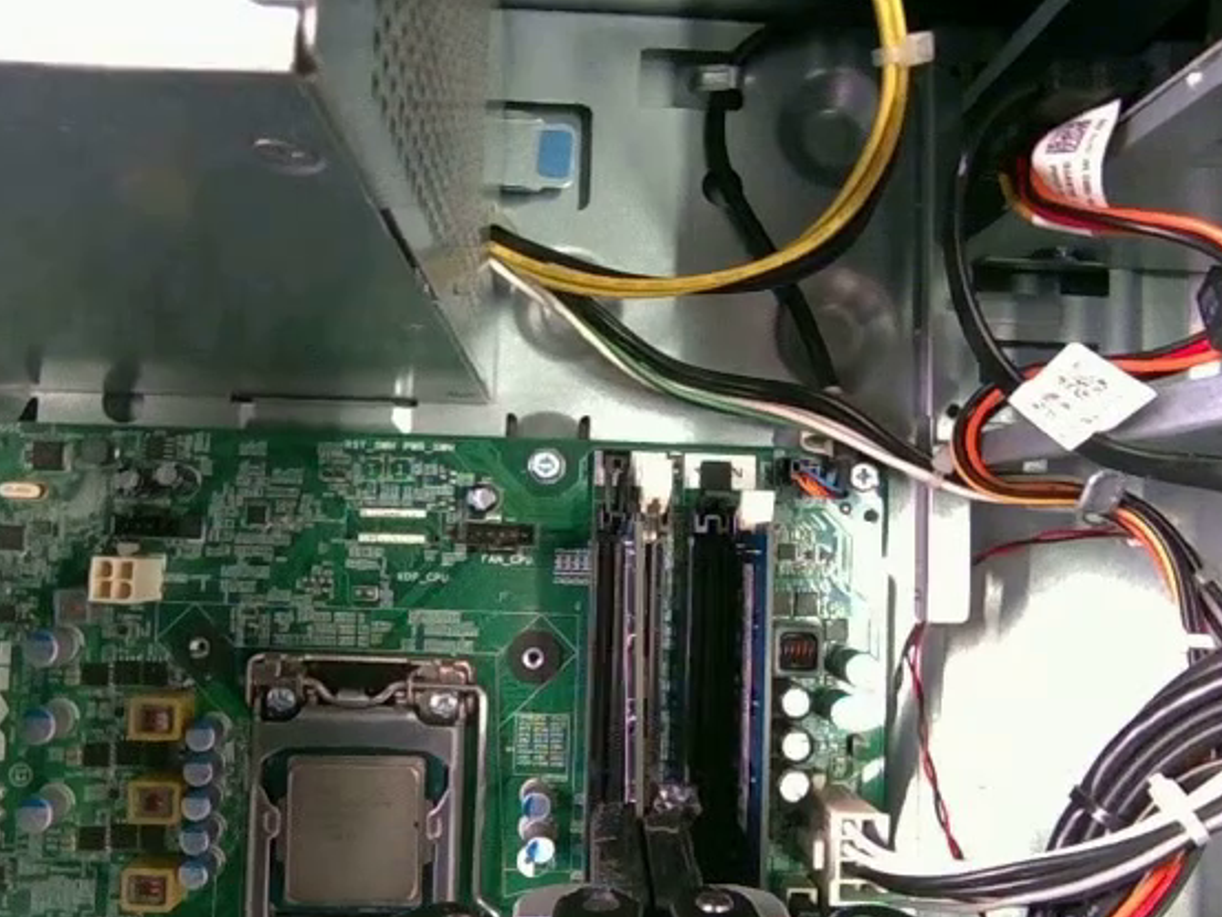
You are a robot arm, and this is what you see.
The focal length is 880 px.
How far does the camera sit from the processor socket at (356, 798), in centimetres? It's roughly 19.0 cm from the lens.
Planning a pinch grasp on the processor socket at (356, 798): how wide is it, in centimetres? The processor socket at (356, 798): about 3.1 cm.
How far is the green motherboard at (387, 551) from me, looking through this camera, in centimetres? I'd say 19.8 cm.
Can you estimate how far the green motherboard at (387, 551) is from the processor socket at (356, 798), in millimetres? Approximately 54 mm.
